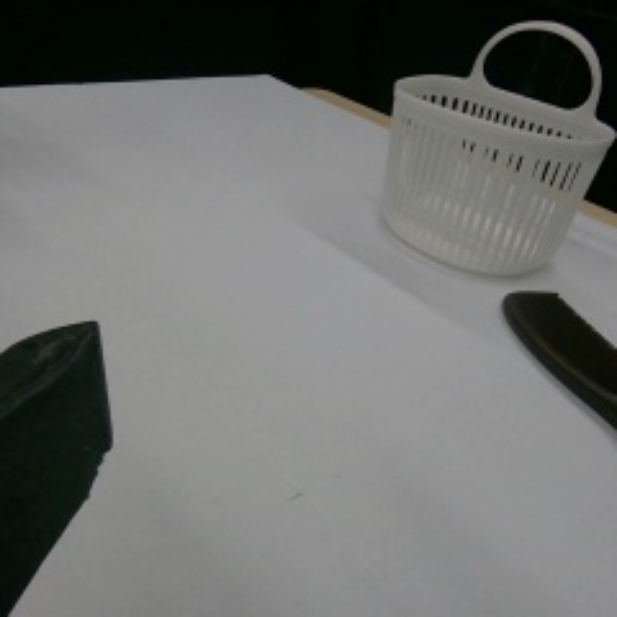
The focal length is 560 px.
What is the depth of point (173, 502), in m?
0.196
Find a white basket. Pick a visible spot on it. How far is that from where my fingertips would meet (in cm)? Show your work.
Where the fingertips would meet: pixel (374, 340), depth ≈ 11.2 cm
White basket: pixel (497, 155), depth ≈ 31.2 cm
Ahead = object depth - fingertip depth = 31.2 - 11.2 = 20.0 cm
Right of the fingertips ≈ 8.4 cm
Down from the fingertips ≈ -9.2 cm
Distance = sqrt(ahead^2 + right^2 + down^2) = sqrt(20.0^2 + 8.4^2 + (-9.2)^2) = 23.6 cm
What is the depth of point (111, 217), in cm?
36.0
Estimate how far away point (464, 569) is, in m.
0.190
